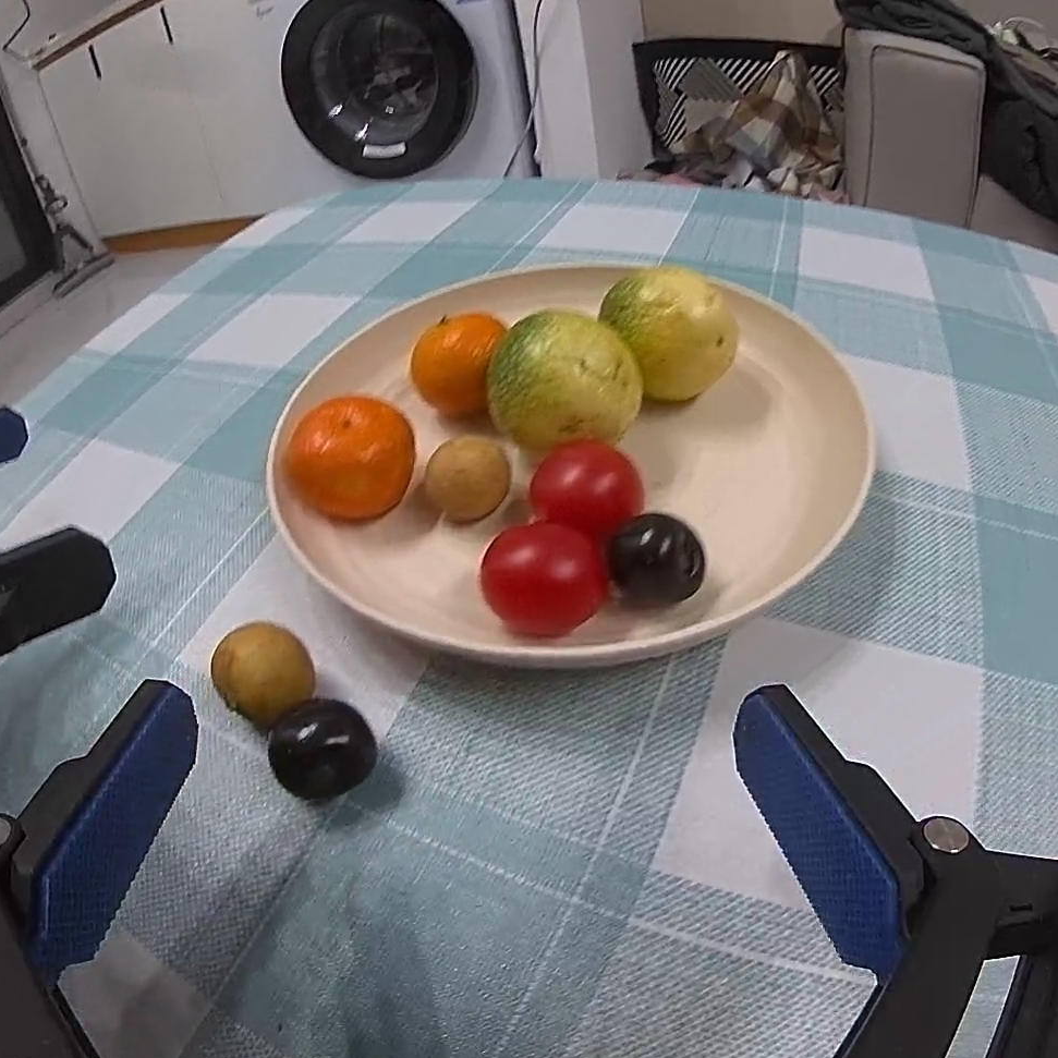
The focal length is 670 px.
- the brown fruit seen at <465, 471> grasp width: 1 in
- further back: the brown fruit seen at <465, 471> or the dark fruit seen at <320, 746>: the brown fruit
- d(the plate seen at <768, 461>, the dark fruit seen at <320, 746>): 7 in
